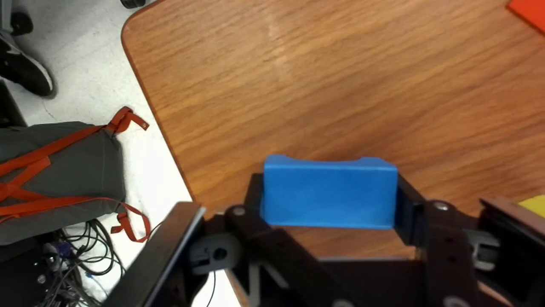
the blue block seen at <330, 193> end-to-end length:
6.2 cm
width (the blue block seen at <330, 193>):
3.1 cm
